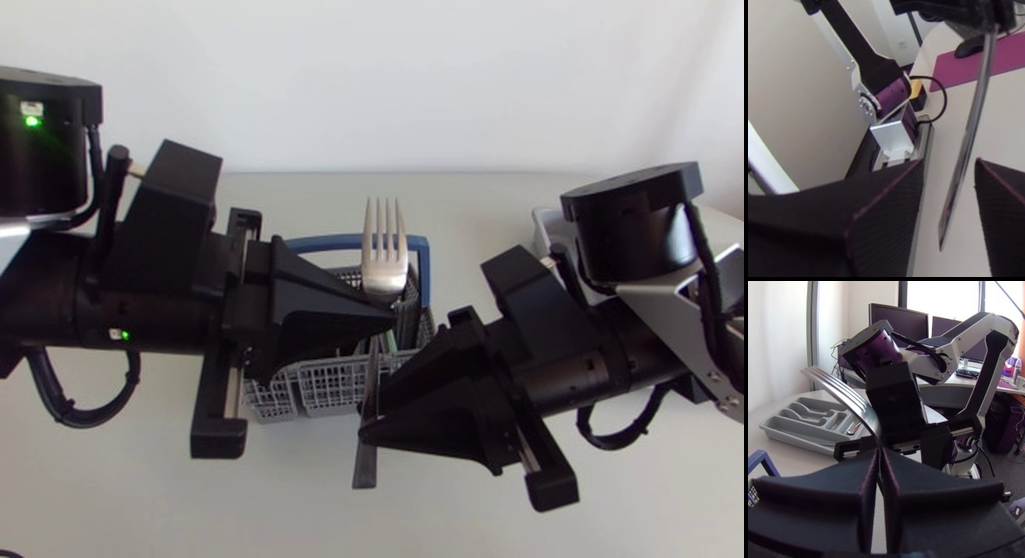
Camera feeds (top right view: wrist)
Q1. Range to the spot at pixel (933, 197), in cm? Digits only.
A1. 40.2

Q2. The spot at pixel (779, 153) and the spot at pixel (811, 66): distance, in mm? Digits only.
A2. 590

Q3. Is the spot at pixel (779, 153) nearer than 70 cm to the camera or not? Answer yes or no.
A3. no

